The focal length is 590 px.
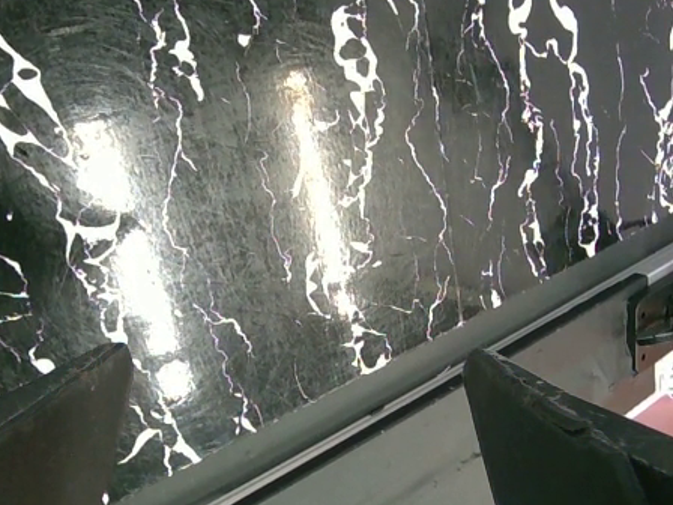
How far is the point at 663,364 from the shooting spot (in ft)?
1.771

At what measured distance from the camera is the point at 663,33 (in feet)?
1.514

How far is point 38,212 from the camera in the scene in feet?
0.783

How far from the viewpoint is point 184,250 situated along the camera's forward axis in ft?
0.908

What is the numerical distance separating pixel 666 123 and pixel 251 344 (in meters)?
0.388

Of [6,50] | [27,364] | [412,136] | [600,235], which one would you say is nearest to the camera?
[6,50]

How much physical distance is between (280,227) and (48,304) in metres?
0.117

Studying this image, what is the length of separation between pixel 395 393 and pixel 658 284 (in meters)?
0.272

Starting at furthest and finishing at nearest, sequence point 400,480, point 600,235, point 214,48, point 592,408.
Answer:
point 600,235, point 400,480, point 214,48, point 592,408

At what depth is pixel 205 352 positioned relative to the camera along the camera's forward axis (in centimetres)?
29.1

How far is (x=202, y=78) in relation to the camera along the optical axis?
0.884ft

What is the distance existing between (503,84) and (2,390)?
1.074ft

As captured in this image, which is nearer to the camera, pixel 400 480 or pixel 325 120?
pixel 325 120

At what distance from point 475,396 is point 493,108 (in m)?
0.271

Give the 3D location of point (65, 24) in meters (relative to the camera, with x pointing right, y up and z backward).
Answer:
(-0.110, 0.092, -0.234)

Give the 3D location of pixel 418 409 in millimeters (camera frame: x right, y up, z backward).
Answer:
(53, -103, -381)

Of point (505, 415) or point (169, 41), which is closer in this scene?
point (505, 415)

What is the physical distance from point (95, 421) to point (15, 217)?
150mm

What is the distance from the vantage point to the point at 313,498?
1.126 ft

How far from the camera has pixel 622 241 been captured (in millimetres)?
488

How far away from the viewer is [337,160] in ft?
1.041

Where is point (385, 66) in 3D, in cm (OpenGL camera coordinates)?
(2.6, 10.0, -32.5)

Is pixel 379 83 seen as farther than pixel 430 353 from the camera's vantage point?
No
